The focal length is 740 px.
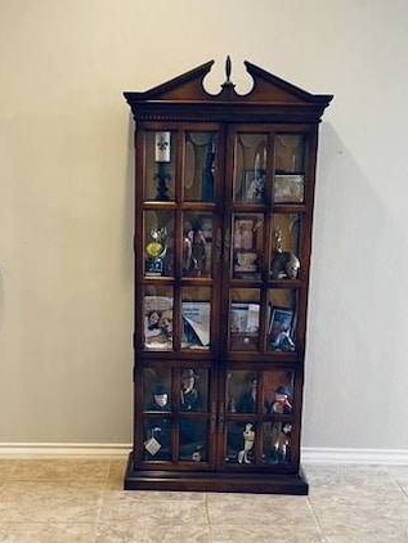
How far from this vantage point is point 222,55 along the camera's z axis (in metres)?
3.50

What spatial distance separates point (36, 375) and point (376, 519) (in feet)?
5.66

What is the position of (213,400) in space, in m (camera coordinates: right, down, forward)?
(0.04, 0.59, 3.32)

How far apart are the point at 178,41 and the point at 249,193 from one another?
80 centimetres

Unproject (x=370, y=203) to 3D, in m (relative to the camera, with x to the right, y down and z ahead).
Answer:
(0.77, -0.31, 3.58)

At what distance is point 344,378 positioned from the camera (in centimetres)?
367

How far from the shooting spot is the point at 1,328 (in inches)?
141

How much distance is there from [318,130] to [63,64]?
1.18m

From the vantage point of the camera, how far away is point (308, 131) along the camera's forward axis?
126 inches

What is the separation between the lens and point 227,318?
10.8 ft

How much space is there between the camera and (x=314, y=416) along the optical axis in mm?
3687

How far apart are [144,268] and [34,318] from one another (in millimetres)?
687

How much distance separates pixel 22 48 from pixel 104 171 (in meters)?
0.65

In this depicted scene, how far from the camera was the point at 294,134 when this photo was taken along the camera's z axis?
322cm

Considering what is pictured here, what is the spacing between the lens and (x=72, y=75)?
11.3 feet

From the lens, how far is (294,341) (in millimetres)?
3311

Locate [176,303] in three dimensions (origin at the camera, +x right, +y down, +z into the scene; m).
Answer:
(-0.12, 0.14, 3.28)

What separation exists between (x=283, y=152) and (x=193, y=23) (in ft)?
2.46
